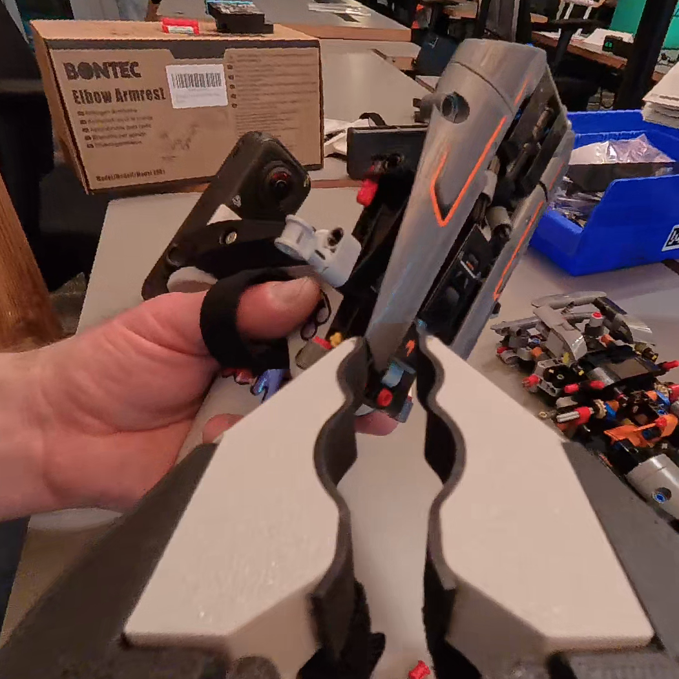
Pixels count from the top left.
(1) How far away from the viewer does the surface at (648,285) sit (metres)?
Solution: About 0.511 m.
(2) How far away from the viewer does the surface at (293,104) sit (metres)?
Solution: About 0.668 m.
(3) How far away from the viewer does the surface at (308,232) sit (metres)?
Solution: About 0.157 m.
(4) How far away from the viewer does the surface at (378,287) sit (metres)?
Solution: About 0.160 m.
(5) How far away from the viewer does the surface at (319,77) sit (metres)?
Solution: About 0.666 m.
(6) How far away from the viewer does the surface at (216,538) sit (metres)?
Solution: About 0.075 m.
